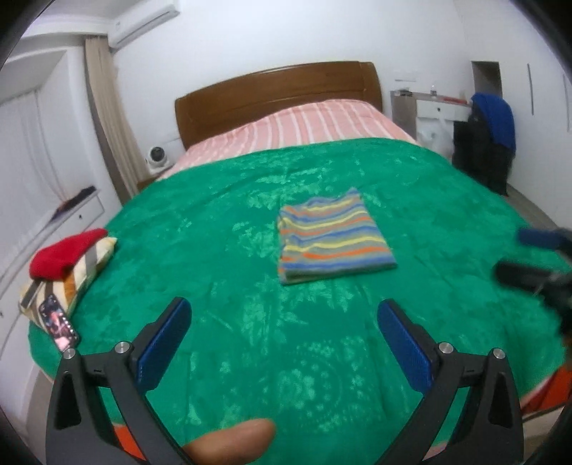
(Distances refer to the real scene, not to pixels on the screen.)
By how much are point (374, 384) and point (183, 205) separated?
681 millimetres

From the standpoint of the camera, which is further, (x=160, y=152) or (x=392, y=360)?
(x=160, y=152)

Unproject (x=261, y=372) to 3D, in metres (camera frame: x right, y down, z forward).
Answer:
(-0.026, 0.155, 0.213)

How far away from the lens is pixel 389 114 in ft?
4.97

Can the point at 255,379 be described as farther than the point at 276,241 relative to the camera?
No

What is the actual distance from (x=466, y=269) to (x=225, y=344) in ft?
1.25

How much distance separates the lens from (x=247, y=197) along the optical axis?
60.1cm

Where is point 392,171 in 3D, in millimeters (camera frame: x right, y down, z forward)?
(328, -192, 586)

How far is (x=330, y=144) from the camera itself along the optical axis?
94.6 centimetres

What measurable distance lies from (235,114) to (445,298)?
189.6 cm

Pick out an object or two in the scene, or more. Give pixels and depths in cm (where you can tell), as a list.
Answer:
- green floral blanket (250, 357): 22.9 cm
- striped shirt (332, 237): 38.1 cm
- red garment (64, 256)
- wooden headboard (279, 96): 152.4 cm

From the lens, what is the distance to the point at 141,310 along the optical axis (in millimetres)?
304

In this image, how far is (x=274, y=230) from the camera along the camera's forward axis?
44.2 cm

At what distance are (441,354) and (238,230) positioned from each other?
0.44 m

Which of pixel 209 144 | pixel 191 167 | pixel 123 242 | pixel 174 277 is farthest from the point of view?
pixel 209 144

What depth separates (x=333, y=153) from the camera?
0.82m

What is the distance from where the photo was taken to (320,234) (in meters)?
0.39

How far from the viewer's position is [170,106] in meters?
1.59
